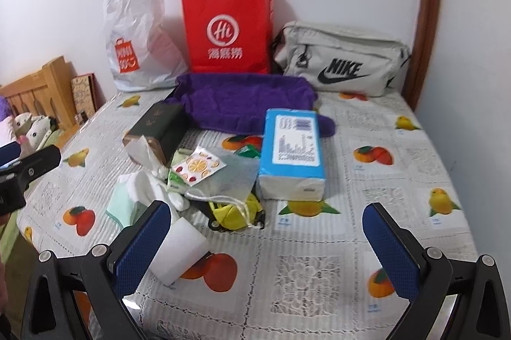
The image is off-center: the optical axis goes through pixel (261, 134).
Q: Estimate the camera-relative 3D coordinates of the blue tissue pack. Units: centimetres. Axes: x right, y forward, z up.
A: (3.4, 30.6, -3.2)
